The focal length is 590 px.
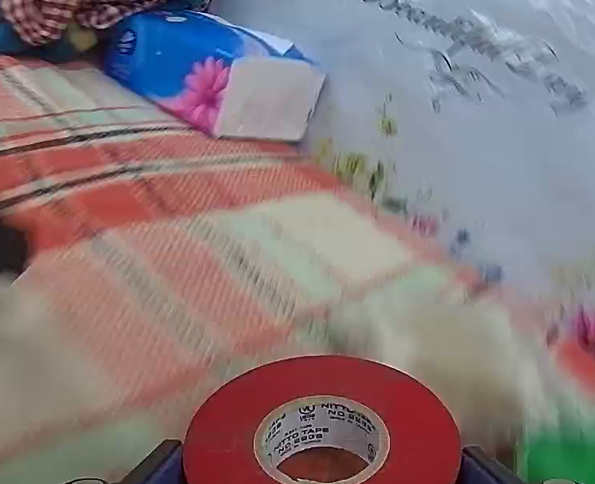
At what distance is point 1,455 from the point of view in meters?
0.132

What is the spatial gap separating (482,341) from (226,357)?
94 mm

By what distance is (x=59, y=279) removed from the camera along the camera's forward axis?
20.1cm

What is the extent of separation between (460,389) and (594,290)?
0.622 feet

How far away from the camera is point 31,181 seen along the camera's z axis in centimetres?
24.7

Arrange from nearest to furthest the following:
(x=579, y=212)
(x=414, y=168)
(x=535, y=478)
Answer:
1. (x=535, y=478)
2. (x=579, y=212)
3. (x=414, y=168)

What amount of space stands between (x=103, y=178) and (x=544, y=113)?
0.256 metres

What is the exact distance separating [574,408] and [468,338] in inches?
2.01

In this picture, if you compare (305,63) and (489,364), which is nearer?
(489,364)

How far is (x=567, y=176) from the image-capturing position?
1.098 feet

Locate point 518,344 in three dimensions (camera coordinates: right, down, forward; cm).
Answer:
(8.6, 3.9, 21.6)

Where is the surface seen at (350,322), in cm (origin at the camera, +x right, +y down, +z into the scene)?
(2.1, 3.1, 22.9)

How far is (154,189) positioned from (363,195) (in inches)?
7.16

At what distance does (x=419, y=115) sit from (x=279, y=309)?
0.673ft

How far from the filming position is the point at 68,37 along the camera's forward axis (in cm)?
38.2

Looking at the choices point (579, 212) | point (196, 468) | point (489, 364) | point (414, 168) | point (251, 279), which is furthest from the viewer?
point (414, 168)

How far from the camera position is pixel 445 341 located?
20.8 cm

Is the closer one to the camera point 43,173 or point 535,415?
point 535,415

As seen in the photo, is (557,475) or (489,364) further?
(489,364)

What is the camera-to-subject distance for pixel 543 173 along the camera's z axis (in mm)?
343

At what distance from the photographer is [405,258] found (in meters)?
0.318

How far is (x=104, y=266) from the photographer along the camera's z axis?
0.217 meters

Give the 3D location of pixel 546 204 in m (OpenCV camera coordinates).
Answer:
(0.153, -0.026, 0.345)
